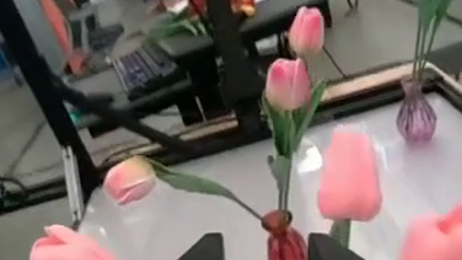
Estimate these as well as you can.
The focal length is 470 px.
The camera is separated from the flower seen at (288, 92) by 37 cm.
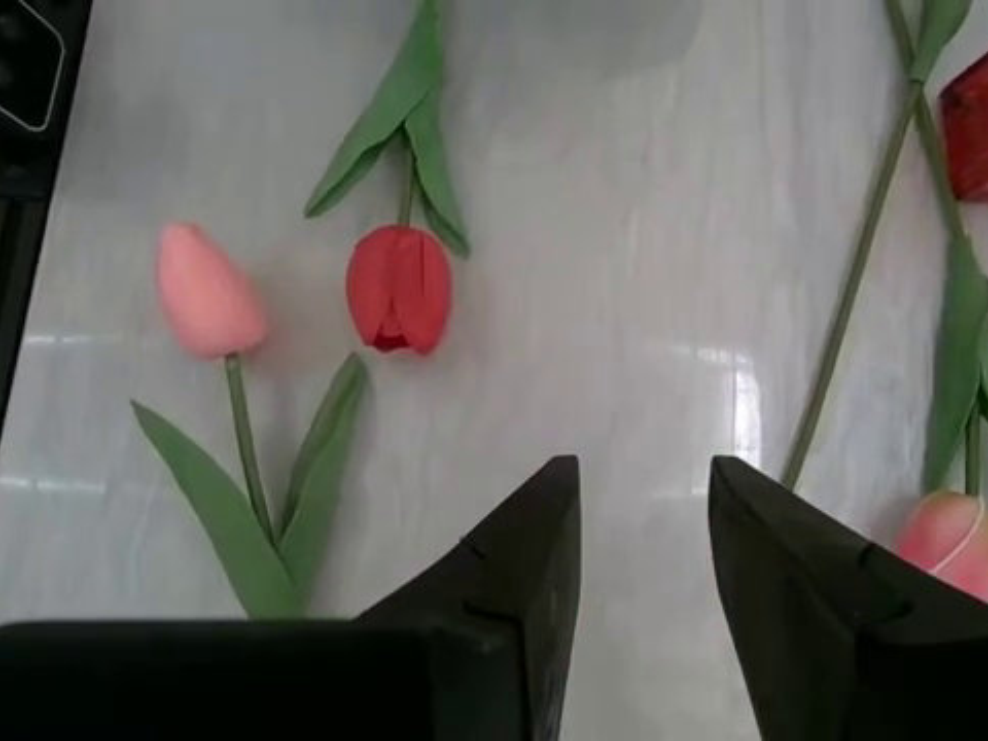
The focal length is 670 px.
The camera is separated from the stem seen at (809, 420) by 25 cm.
